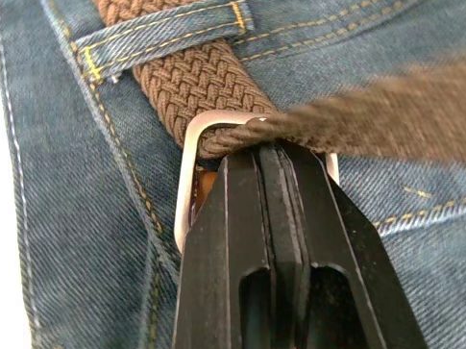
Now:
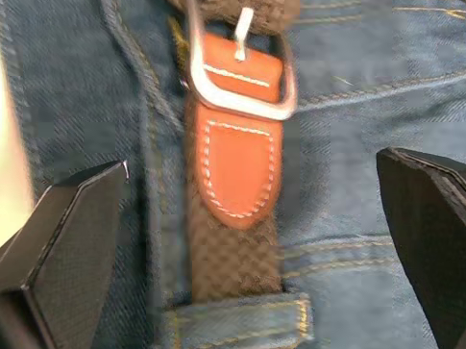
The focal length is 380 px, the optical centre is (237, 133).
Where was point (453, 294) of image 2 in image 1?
on the gripper
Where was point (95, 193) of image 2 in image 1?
on the gripper
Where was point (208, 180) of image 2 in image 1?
out of view
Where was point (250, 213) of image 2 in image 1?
out of view
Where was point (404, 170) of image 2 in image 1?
on the gripper
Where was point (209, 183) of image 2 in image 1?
out of view
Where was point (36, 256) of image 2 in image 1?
on the gripper
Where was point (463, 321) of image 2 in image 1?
on the gripper
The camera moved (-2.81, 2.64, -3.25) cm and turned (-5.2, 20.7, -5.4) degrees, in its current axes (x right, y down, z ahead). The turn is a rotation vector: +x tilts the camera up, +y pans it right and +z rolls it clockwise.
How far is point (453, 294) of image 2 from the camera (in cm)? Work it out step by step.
Same point in image 1: it moves with the camera, so can't triangulate
Depth ~ 6.9 cm
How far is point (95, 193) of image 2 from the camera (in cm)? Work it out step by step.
Same point in image 1: it moves with the camera, so can't triangulate
Depth ~ 8.3 cm
